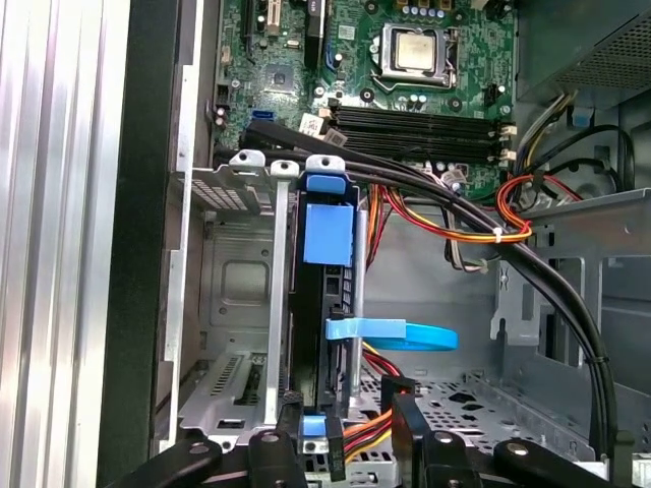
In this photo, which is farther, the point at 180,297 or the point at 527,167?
the point at 527,167

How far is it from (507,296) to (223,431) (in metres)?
0.21

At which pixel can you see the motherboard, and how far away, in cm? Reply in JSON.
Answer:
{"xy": [407, 61], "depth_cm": 32.5}

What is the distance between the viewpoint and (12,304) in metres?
0.31

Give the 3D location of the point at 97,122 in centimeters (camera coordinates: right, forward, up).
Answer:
(-18.5, 32.2, 10.2)

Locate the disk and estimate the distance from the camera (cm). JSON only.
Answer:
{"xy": [322, 306], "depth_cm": 18.0}

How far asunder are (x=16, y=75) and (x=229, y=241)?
0.21 meters

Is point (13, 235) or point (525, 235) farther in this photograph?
point (13, 235)

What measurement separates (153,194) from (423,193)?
172 mm

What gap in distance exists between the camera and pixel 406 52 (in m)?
0.33

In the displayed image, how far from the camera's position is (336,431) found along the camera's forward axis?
149 mm

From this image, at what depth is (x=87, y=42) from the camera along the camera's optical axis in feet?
1.06

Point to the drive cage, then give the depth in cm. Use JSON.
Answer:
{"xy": [239, 295], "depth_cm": 32.3}

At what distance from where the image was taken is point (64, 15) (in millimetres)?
321

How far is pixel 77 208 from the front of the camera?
1.045 ft

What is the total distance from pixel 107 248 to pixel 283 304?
211 millimetres

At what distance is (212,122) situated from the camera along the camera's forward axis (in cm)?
30.9

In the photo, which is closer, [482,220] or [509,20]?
[482,220]

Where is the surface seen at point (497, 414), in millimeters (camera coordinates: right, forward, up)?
(112, 260, -108)

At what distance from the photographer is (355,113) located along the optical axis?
318mm
